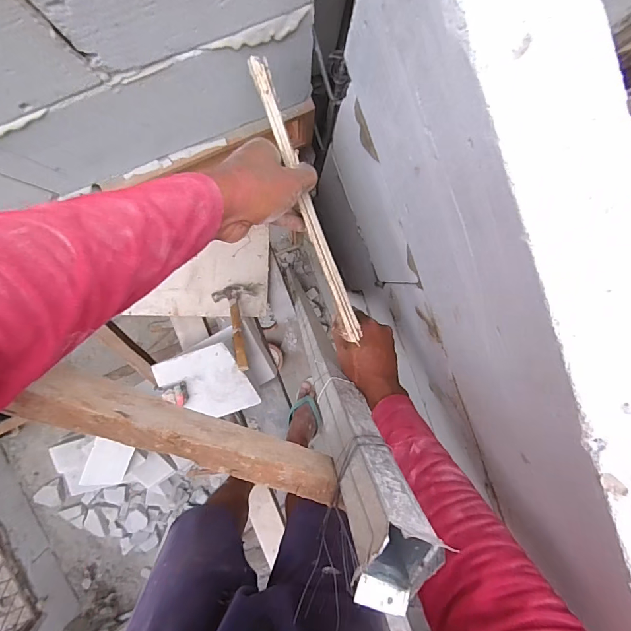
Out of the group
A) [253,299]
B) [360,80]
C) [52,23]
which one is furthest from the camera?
[253,299]

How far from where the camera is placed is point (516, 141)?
195 mm

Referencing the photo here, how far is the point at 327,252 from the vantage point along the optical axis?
0.400 meters

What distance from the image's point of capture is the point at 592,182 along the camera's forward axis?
0.667 ft

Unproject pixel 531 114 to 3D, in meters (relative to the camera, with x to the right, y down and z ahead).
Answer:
(0.112, -0.104, 0.195)

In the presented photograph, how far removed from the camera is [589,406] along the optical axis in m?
0.211

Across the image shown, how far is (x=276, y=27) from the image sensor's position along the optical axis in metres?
0.381

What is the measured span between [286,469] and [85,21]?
386 mm

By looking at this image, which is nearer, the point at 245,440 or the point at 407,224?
the point at 245,440

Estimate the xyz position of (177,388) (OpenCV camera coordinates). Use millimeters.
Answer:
(-378, 200, 1026)

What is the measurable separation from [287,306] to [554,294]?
3.359 ft

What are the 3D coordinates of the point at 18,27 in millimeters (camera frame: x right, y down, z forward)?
(-219, -212, 276)

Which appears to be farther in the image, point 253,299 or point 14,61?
point 253,299

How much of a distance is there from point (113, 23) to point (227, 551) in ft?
2.499

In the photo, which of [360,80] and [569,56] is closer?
[569,56]

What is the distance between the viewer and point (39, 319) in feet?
0.589

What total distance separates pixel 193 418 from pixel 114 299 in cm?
11.1

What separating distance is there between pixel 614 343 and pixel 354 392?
0.268 metres

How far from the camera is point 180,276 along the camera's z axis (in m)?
1.153

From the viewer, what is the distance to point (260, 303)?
1170 mm

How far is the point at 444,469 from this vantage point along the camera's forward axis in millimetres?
373

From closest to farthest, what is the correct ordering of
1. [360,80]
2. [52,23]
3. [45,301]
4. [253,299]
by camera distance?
[45,301]
[52,23]
[360,80]
[253,299]

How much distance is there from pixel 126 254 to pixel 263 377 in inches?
36.04
